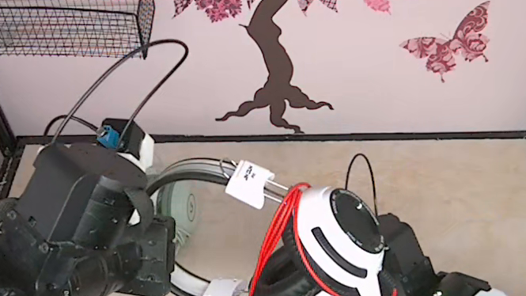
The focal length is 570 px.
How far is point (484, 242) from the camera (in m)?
1.072
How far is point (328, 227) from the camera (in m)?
0.469
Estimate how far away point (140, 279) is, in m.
0.487
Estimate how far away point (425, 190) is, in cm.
115.6
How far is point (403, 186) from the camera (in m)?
1.163
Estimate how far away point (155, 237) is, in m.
0.477
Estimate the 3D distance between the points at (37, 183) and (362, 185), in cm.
86.9
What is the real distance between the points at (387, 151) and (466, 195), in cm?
18.4
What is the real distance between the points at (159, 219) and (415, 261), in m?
0.325
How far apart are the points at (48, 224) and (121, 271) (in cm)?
10.8
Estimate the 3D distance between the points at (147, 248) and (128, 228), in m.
0.023
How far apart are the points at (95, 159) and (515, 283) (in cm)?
86.2
